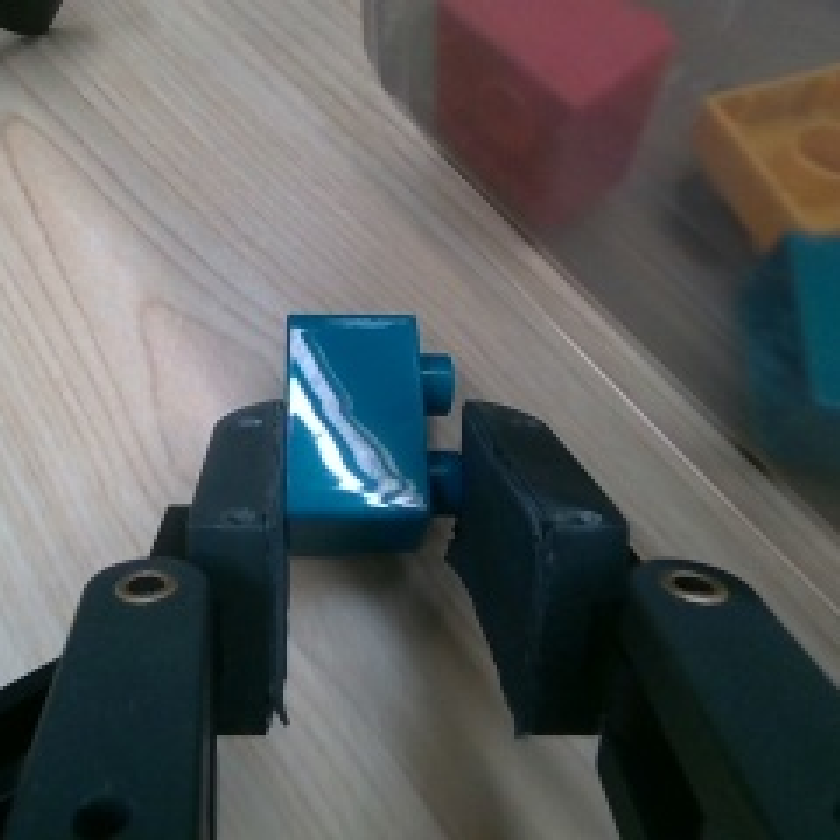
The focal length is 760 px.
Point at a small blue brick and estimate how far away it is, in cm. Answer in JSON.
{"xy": [369, 390], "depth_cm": 9.3}
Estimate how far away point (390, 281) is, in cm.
13.5
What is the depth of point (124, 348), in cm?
13.0
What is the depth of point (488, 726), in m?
0.101
